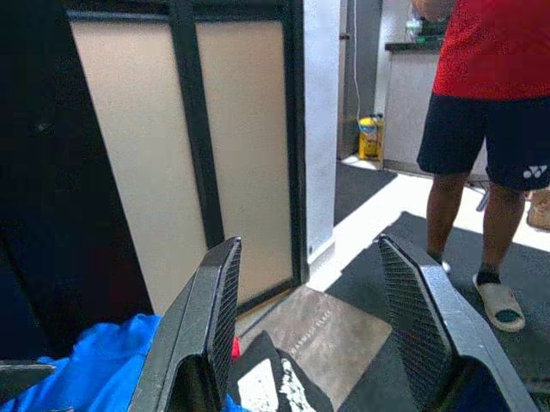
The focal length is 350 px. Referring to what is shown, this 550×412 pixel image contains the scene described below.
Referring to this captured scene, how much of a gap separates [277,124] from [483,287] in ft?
2.74

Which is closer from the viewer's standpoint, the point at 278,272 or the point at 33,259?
the point at 33,259

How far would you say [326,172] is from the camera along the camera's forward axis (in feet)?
3.93

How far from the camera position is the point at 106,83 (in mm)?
683

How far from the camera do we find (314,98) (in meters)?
1.06

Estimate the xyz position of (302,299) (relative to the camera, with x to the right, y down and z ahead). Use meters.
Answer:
(0.089, 0.331, 1.181)

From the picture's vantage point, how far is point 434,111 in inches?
40.21

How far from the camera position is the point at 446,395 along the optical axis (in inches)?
2.86

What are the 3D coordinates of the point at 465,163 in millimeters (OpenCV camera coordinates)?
(560, -116, 1034)

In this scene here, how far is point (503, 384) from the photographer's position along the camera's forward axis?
0.06 metres

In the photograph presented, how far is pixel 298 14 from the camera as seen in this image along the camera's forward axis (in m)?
0.92

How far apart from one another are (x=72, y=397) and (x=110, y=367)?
0.03 m

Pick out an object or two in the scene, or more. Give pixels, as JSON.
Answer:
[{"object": "frosted door panel", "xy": [249, 154]}]

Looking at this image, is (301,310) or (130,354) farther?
(301,310)

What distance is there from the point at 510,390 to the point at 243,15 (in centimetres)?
92.6

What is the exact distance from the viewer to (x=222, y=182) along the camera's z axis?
0.94 m

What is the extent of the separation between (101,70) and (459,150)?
37.15 inches

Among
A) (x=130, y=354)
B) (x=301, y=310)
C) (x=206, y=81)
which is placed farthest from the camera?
(x=301, y=310)
